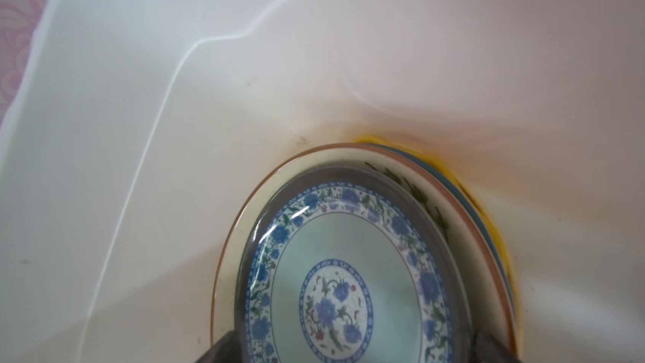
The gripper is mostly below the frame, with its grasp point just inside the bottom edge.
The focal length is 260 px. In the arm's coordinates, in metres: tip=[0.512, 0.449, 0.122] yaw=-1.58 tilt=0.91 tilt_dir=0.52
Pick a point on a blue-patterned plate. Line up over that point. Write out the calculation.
Blue-patterned plate: at (353, 320)
Going straight down, the gripper lands at: (397, 326)
Gap right in the picture ≈ -0.026 m
Gap up in the picture ≈ 0.001 m
Picture right, in the arm's axes = (cos(yaw), sin(yaw)) = (cos(-1.58), sin(-1.58)) = (-0.009, -1.000)
Picture up, in the arm's axes = (-sin(yaw), cos(yaw)) = (1.000, -0.009)
Move = gap right × picture right + gap up × picture up = -0.026 × (-0.009, -1.000) + 0.001 × (1.000, -0.009) = (0.001, 0.026) m
Target = tip + move = (0.512, 0.449) + (0.001, 0.026) = (0.513, 0.475) m
Length of the move = √(0.001² + 0.026²) = 0.026 m
Lined up already (within 0.02 m)? 0.026 ≥ 0.02, so no
